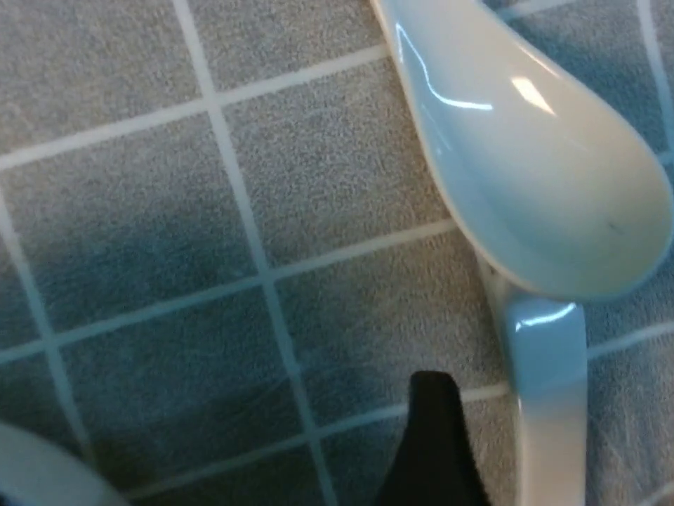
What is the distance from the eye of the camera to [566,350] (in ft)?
0.464

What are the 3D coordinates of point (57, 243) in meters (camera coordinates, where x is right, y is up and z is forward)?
(-0.057, 0.002, 0.131)

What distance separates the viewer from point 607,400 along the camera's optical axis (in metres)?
0.146

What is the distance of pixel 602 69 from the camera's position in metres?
0.134

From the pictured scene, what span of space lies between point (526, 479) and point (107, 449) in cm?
9.5

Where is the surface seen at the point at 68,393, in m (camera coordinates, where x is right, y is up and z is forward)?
(-0.057, -0.030, 0.136)

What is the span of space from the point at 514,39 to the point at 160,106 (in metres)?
0.071

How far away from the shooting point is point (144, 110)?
0.129 m

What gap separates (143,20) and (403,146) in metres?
0.057

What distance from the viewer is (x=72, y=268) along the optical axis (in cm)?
13.2

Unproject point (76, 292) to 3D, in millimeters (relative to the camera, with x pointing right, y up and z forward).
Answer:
(-54, -8, 133)

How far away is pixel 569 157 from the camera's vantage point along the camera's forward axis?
12.3 centimetres

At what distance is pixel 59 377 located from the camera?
5.33 inches

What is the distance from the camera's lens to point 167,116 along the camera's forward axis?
12.9 cm

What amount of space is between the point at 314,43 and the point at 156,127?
36mm

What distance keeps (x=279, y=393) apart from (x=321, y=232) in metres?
0.037

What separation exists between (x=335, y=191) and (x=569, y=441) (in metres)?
0.079

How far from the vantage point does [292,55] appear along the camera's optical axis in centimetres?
12.9
